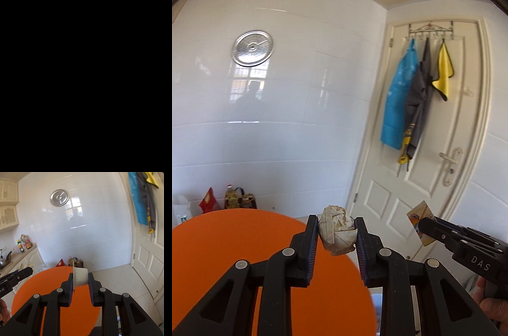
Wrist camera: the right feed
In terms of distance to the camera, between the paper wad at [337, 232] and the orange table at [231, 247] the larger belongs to the orange table.
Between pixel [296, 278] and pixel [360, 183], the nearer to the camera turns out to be pixel [296, 278].
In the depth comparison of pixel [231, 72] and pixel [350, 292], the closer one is pixel [350, 292].
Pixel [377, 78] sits 55 inches from the camera.
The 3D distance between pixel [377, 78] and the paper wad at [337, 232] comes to 64 inches.
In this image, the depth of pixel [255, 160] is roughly 44 inches.
